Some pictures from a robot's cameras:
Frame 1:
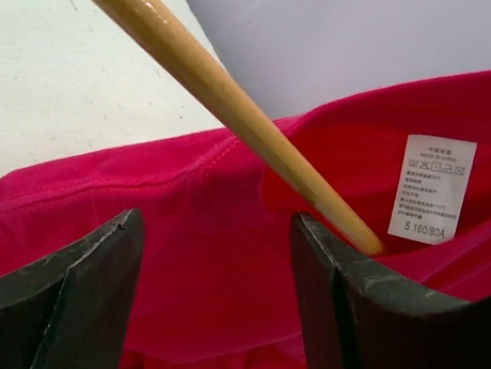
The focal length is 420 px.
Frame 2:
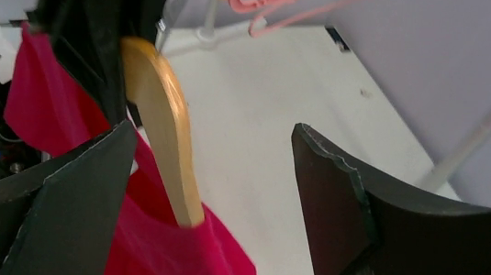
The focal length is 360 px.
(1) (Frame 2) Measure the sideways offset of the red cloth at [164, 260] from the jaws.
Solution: 38 millimetres left
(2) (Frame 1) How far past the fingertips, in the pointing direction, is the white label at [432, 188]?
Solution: 13 millimetres
